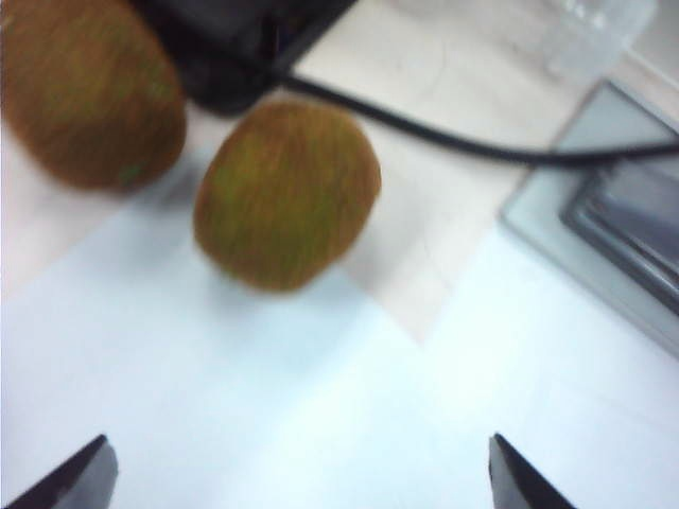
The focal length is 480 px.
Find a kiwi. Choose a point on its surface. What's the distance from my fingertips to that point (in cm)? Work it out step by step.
Where the fingertips would meet: at (300, 440), depth ≈ 9.6 cm
Kiwi: at (289, 191), depth ≈ 14.6 cm
Ahead = object depth - fingertip depth = 14.6 - 9.6 = 5.0 cm
Right of the fingertips ≈ -0.8 cm
Down from the fingertips ≈ -5.6 cm
Total distance = √(ahead² + right² + down²) = √(5.0² + (-0.8)² + (-5.6)²) = 7.5 cm
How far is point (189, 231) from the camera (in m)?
0.191
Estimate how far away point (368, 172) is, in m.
0.157
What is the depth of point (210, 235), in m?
0.156
